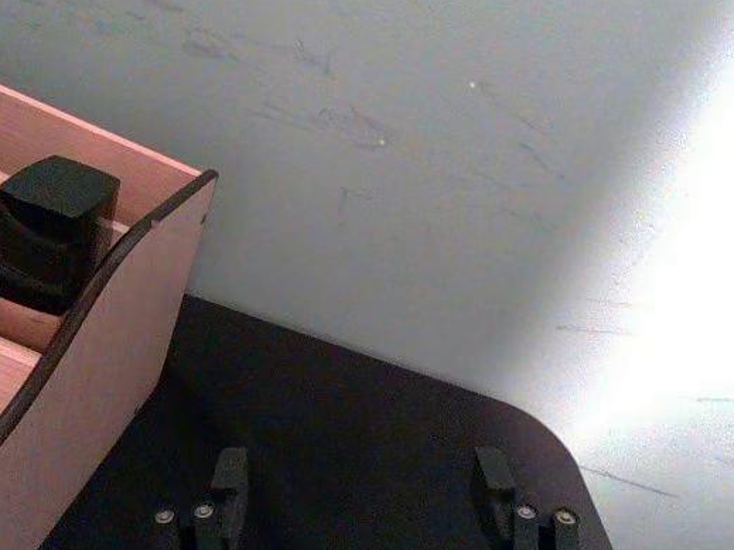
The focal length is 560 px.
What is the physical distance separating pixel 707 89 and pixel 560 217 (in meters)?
0.11

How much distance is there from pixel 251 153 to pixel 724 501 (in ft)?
1.68

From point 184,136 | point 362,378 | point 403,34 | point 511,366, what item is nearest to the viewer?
point 403,34

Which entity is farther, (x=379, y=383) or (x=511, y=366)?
(x=511, y=366)

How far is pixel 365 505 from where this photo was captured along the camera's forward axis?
308mm

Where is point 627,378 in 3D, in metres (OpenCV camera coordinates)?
(0.203, 0.081, 0.444)

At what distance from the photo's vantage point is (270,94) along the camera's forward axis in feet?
1.11

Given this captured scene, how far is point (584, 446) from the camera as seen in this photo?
482 millimetres

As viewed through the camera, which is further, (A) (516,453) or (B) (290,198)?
(A) (516,453)

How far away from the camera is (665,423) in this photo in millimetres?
468

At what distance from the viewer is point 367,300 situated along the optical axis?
41.0 cm

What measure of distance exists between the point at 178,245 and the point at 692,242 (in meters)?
0.34

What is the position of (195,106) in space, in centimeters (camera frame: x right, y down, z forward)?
(-10.6, -10.4, 34.2)

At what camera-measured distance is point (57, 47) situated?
0.32 meters

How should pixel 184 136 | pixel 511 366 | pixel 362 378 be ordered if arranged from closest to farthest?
pixel 184 136 < pixel 362 378 < pixel 511 366

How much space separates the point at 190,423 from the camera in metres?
0.30

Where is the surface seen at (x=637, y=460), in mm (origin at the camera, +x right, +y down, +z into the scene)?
(233, 161, 489)

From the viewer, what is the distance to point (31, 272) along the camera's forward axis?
175 millimetres

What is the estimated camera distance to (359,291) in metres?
0.41

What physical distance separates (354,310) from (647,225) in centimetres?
20.7

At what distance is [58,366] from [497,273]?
30.1cm

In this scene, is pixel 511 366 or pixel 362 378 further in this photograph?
pixel 511 366

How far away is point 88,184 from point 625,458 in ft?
1.57
